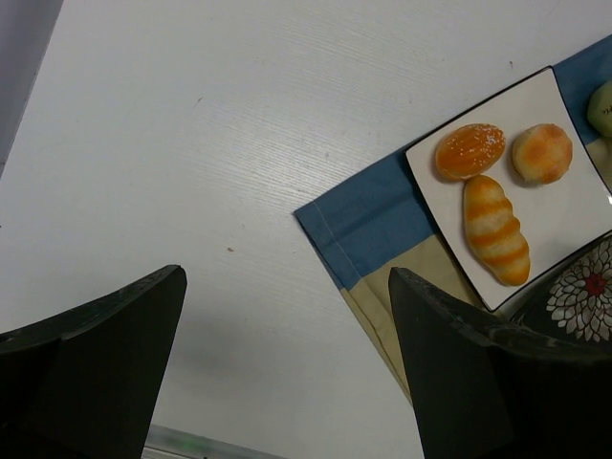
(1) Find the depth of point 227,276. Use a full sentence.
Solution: The camera sees point 227,276 at a depth of 16.5in.
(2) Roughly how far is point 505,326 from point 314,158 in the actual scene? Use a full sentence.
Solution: The 3D distance between point 505,326 and point 314,158 comes to 14.1in.
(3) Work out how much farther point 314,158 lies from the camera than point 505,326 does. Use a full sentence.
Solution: The depth offset of point 314,158 relative to point 505,326 is 13.4in.
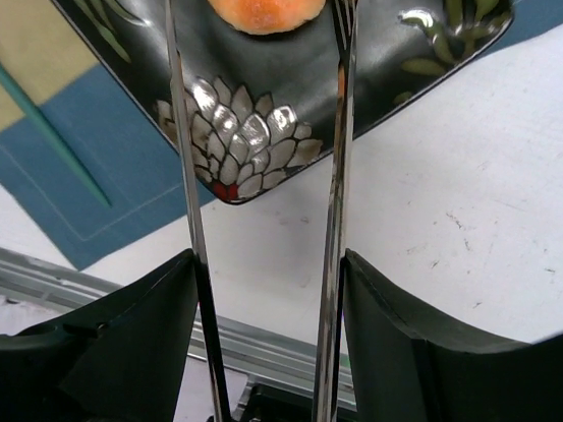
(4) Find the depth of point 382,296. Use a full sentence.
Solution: The camera sees point 382,296 at a depth of 3.9in.
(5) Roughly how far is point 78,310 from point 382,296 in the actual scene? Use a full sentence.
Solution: The 3D distance between point 78,310 and point 382,296 comes to 2.8in.
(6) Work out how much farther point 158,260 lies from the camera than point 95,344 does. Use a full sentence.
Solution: The depth offset of point 158,260 relative to point 95,344 is 9.5in.
